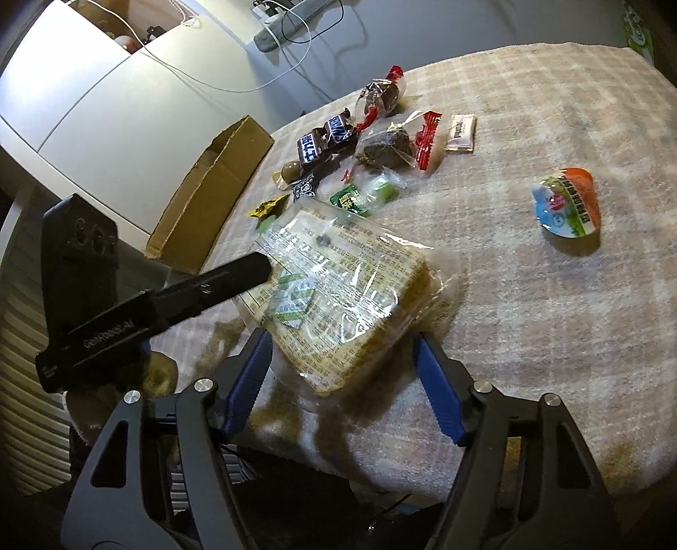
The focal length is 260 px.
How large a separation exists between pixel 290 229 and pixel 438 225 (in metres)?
0.09

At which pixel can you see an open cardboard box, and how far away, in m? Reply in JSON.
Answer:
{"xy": [207, 186], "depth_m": 0.302}

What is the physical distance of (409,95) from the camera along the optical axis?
9.06 inches

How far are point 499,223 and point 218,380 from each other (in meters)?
0.15

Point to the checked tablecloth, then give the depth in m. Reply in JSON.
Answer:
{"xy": [550, 338], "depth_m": 0.082}

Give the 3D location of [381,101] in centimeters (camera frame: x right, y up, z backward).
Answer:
(4.0, 15.9, -21.2)

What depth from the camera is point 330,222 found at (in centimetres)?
13.9

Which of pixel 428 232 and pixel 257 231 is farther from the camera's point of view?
pixel 257 231

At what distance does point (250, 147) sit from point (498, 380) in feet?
1.30

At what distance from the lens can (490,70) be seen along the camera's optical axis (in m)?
0.18

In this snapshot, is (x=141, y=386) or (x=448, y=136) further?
(x=448, y=136)

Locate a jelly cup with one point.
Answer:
(567, 205)

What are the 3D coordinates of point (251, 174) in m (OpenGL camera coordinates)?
(-0.132, 0.139, -0.357)

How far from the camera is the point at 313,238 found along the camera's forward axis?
13.8cm

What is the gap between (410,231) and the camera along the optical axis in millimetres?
153

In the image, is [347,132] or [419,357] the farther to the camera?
[347,132]

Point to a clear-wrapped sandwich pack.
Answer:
(338, 288)

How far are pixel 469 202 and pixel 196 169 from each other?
48.7 centimetres

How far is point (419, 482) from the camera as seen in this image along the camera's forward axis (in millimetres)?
83

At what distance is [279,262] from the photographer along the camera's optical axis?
0.14 m

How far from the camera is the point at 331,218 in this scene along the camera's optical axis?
140 mm
